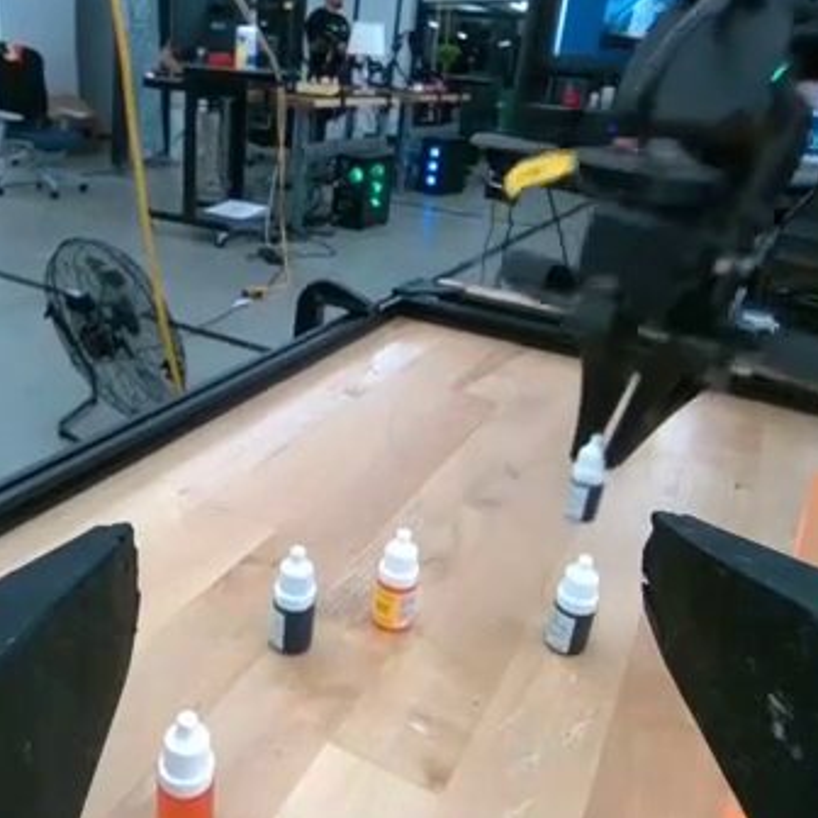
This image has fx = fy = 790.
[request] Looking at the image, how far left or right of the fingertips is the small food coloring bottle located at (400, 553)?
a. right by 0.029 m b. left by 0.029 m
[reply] a.
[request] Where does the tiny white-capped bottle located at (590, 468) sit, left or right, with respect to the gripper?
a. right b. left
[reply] a.
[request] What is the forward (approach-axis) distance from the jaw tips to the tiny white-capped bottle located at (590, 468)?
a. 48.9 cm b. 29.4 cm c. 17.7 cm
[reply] b.
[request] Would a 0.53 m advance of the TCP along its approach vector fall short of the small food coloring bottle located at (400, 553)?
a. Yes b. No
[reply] b.
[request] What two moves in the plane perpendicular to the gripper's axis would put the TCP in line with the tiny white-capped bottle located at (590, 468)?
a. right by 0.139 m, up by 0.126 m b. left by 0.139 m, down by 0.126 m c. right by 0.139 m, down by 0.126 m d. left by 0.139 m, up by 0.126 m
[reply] c.
